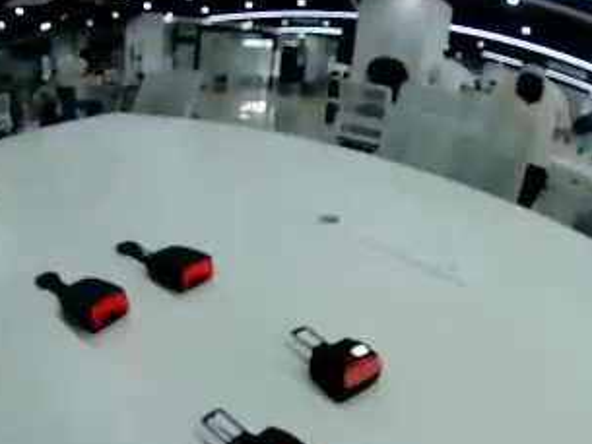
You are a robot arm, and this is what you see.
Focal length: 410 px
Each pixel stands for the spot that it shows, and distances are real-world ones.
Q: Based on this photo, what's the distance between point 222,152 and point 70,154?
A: 470 mm
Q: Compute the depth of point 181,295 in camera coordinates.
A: 446 mm
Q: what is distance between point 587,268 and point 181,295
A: 1008 mm
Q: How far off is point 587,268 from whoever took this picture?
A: 891 mm
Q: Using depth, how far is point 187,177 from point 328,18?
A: 5707 mm
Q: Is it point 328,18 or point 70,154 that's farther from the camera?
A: point 328,18
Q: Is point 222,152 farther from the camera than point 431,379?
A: yes
